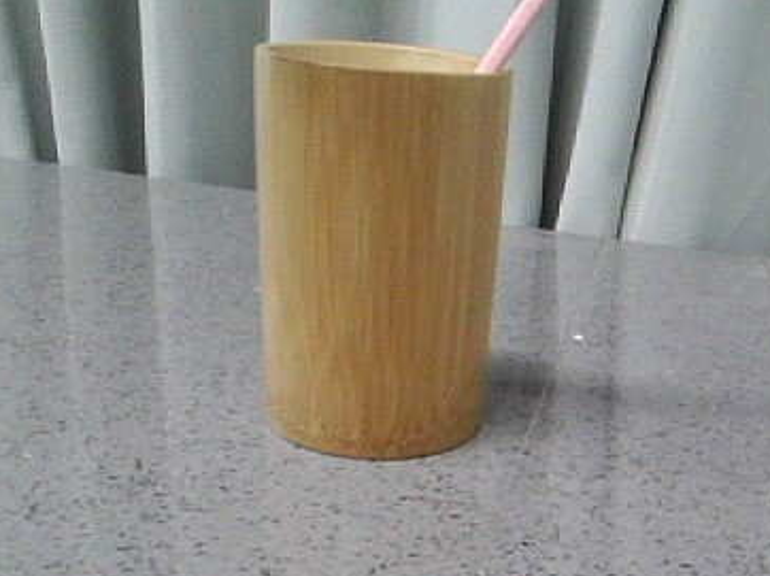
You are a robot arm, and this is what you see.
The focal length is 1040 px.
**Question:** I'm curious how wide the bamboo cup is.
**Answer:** 76 millimetres

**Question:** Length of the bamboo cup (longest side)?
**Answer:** 145 millimetres

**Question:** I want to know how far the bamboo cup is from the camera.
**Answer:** 322 millimetres

